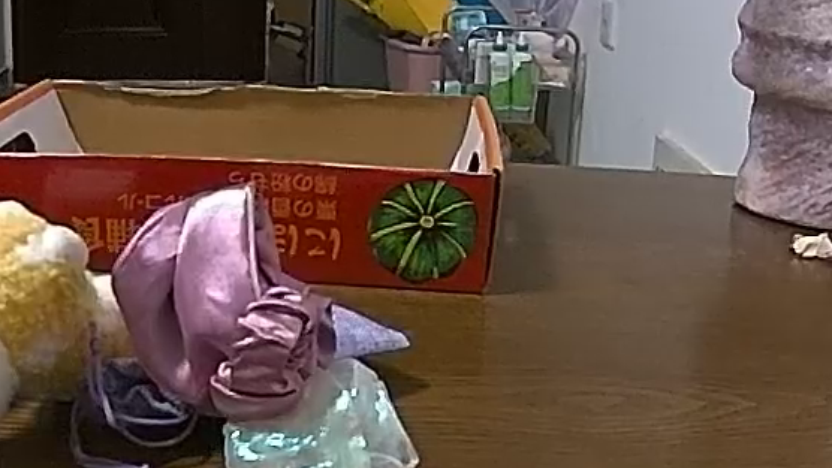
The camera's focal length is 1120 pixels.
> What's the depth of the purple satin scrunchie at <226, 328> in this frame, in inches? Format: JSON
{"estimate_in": 15.0}
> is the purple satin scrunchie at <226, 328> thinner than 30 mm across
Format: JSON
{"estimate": false}
